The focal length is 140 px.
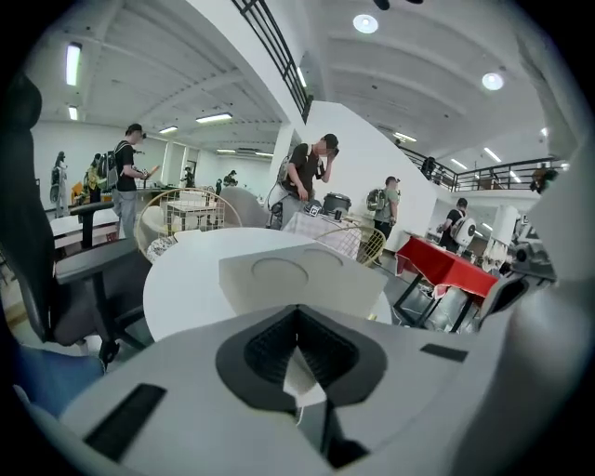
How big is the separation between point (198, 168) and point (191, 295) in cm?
772.4

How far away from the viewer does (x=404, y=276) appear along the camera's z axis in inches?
83.57

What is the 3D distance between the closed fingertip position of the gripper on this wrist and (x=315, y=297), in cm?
5.2

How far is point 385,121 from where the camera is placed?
5097 millimetres

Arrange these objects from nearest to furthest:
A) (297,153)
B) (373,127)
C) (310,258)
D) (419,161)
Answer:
1. (310,258)
2. (297,153)
3. (373,127)
4. (419,161)

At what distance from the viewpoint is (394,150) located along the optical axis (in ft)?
9.234

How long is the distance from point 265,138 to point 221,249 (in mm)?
5466

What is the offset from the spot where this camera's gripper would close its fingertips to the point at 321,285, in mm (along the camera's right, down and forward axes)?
(25, 13, 73)

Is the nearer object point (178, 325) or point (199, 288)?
point (178, 325)

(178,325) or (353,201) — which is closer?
(178,325)

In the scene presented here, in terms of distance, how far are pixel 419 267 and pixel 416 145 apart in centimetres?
894.9

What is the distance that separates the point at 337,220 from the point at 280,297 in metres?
1.523

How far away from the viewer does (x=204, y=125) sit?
10.826 feet

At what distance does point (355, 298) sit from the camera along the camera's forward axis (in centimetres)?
16.8

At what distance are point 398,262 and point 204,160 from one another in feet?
25.466

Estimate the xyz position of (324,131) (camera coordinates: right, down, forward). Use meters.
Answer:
(0.744, -2.806, 3.173)

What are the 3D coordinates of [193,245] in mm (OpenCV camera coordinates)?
(-243, 20, 289)

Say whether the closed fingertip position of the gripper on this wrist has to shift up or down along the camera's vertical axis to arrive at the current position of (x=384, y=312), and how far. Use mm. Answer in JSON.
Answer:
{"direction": "down", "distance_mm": 86}

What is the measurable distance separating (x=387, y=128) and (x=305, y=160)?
8.018 meters

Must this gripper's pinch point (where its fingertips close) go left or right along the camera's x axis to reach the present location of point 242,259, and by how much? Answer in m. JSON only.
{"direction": "left", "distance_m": 0.088}

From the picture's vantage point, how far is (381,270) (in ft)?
7.670

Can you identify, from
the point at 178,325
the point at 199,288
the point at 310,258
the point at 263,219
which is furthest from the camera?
the point at 263,219

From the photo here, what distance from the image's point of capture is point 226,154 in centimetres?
534.6

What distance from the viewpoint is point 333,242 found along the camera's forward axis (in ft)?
3.994

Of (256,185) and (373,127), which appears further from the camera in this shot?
(256,185)

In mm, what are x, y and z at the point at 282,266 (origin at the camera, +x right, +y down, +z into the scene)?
(-22, 44, 209)

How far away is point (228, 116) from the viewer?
2351 mm
